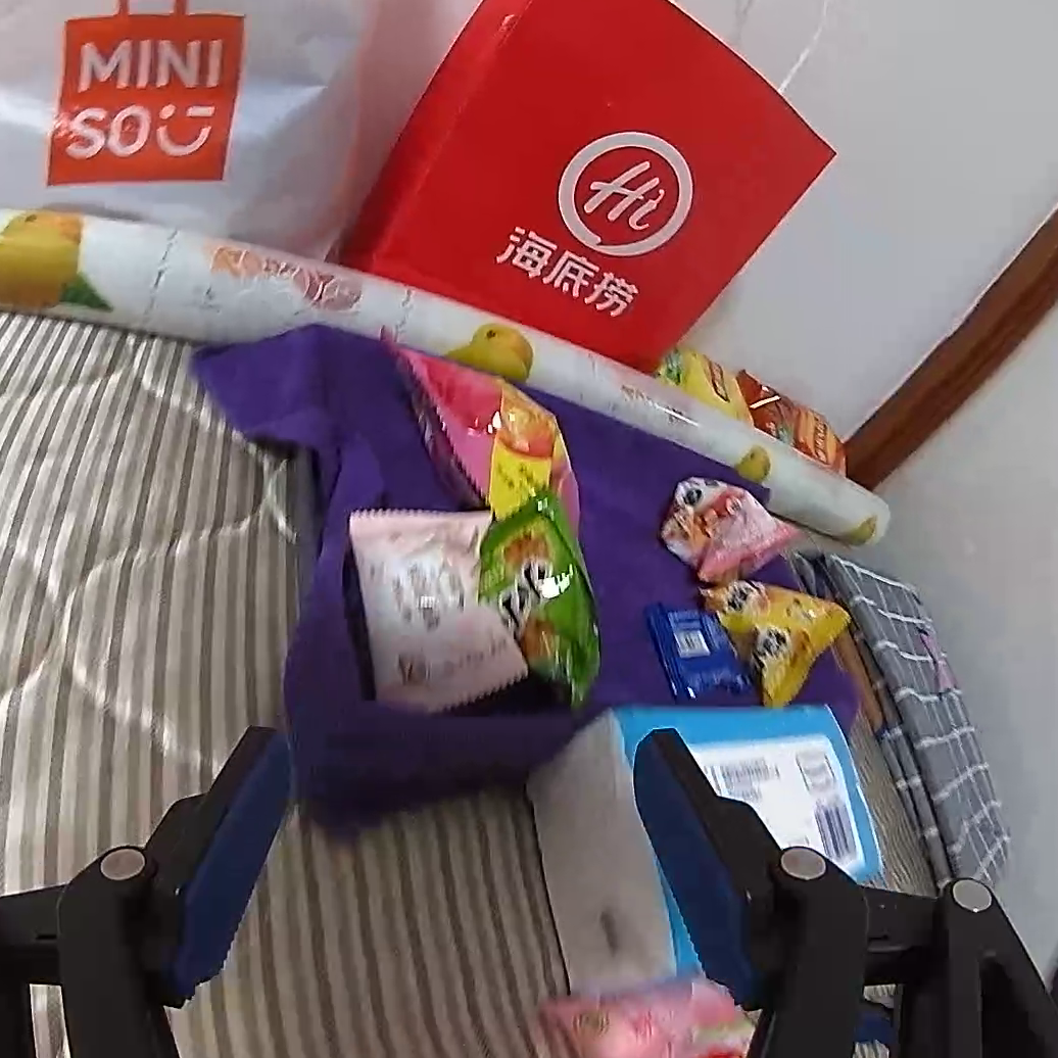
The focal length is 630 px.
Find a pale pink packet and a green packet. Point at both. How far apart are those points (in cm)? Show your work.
Pale pink packet: pixel (441, 648), depth ≈ 21.4 cm
Green packet: pixel (532, 570), depth ≈ 23.0 cm
Gap in the image plane ≈ 4.3 cm
Depth gap = 23.0 - 21.4 = 1.6 cm
Total distance = √(gap in the image plane² + depth gap²) = √(4.3² + 1.6²) = 4.6 cm
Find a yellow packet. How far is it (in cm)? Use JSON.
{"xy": [781, 630], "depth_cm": 32.0}
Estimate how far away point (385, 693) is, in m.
0.210
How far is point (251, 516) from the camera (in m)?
0.246
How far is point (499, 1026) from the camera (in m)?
0.166
